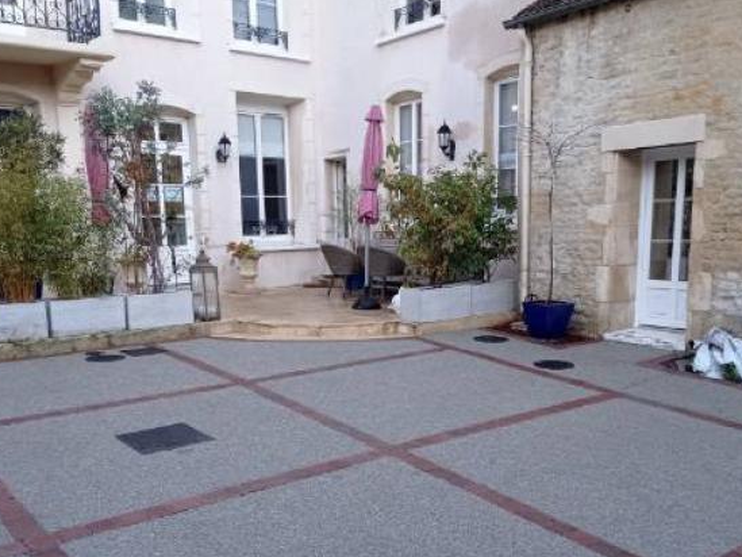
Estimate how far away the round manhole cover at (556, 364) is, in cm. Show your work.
Edge pixels: (533, 364), (573, 364)
Real span ≈ 38.0 cm
Span in the image = 573 − 533 = 40 px
Focal length ≈ 770 px
Distance = focal length × real span / span in the image = 770 × 38.0 / 40 = 731.5 cm
